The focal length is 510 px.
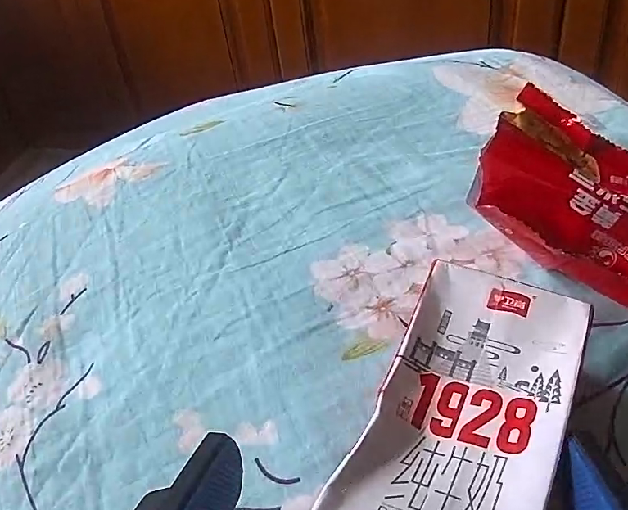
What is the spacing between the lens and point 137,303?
198 mm

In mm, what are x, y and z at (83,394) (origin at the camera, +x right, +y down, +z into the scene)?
(-88, 49, 172)

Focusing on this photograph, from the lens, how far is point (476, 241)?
18.8cm

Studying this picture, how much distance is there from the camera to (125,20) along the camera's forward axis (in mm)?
882

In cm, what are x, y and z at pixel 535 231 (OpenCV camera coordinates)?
(6.9, -0.8, 15.0)

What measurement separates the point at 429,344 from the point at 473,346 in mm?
11

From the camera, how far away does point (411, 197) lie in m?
0.213

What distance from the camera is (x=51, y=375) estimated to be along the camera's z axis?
0.592ft

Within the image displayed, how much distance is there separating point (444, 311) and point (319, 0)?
726mm

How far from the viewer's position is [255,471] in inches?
5.56

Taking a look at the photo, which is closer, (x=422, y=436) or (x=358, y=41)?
(x=422, y=436)

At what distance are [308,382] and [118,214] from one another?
142mm

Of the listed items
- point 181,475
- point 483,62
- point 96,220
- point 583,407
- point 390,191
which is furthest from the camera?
point 483,62

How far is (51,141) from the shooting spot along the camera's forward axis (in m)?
1.233

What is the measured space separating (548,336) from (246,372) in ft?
0.317

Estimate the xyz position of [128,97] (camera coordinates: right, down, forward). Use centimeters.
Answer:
(-40.8, -34.2, 102.4)

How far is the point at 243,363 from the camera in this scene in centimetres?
16.8

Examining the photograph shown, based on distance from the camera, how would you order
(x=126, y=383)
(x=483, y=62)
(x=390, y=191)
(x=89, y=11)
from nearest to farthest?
(x=126, y=383), (x=390, y=191), (x=483, y=62), (x=89, y=11)

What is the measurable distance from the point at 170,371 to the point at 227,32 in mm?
794

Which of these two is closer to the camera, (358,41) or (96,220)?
(96,220)

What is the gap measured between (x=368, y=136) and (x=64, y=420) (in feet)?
0.615

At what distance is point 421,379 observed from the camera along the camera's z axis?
11.9 cm

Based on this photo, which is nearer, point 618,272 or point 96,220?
point 618,272
